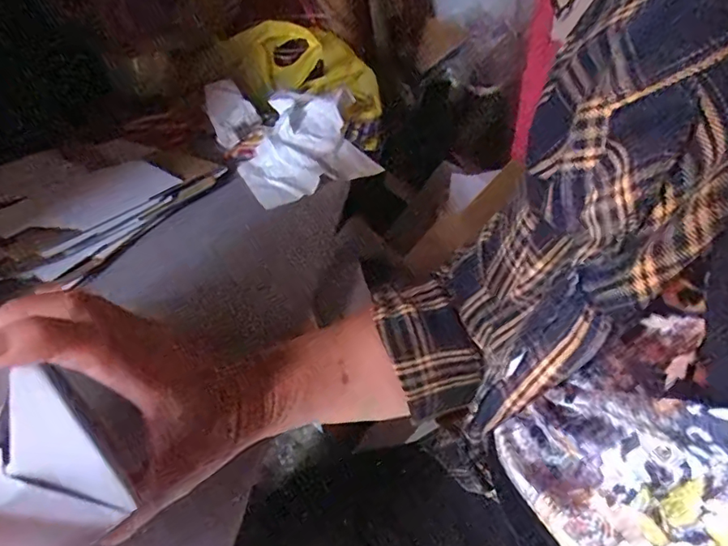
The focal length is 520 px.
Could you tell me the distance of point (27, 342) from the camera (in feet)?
0.633

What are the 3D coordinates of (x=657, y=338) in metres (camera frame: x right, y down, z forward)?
(0.105, 0.023, 0.186)

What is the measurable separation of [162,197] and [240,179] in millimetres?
117

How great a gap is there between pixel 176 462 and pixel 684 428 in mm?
213

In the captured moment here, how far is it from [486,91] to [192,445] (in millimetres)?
1037

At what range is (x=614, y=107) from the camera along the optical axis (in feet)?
0.547

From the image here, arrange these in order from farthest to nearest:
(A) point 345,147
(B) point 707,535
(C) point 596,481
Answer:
(A) point 345,147
(C) point 596,481
(B) point 707,535

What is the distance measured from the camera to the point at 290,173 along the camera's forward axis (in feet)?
2.185

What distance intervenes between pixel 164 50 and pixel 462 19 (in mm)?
907

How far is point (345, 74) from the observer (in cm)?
84.7

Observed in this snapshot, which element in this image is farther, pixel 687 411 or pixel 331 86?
pixel 331 86

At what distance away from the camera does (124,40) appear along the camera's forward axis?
63.9 cm

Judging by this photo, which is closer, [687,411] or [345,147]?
[687,411]

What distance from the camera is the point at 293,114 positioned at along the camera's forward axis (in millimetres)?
730

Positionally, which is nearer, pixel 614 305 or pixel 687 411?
pixel 687 411

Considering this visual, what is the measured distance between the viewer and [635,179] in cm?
17.3

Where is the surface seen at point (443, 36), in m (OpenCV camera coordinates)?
(0.210, -0.623, 1.376)

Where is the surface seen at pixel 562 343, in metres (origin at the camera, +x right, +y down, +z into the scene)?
(0.075, 0.027, 0.198)

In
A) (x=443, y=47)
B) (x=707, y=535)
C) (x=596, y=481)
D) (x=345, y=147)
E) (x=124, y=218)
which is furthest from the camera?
(x=443, y=47)

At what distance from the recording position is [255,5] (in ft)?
2.711

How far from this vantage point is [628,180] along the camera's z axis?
175 millimetres

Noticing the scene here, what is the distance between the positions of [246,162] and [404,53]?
0.771 meters

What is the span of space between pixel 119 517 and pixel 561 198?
0.718 ft
